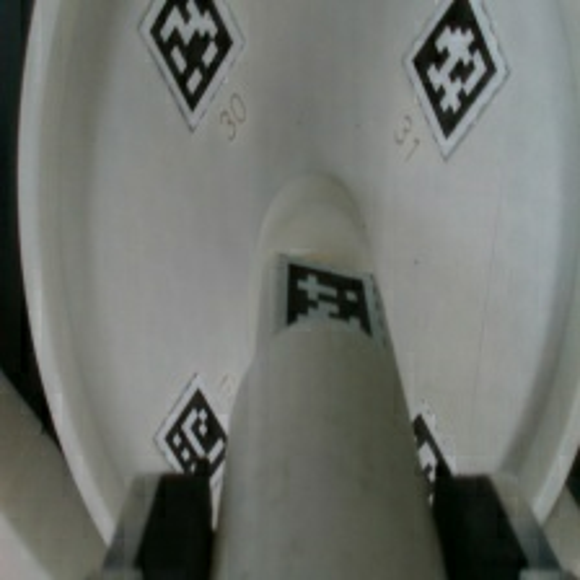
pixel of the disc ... <312, 104>
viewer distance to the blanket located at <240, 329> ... no blanket in view
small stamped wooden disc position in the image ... not in frame
